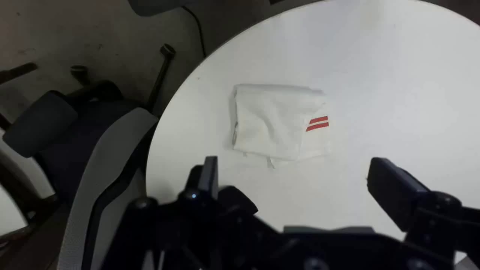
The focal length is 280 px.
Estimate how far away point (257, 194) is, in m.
0.678
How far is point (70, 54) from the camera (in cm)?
135.3
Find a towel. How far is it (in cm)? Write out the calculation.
Position in the image: (279, 109)
Opposite edges: (236, 123), (324, 125)
Apparent size = √((324 − 236)² + (125 − 123)²) = 88 px
Real size ≈ 18.9 cm
Distance from the camera = focal length × real size / apparent size = 280 × 18.9 / 88 = 60.1 cm
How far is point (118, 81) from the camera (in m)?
1.417
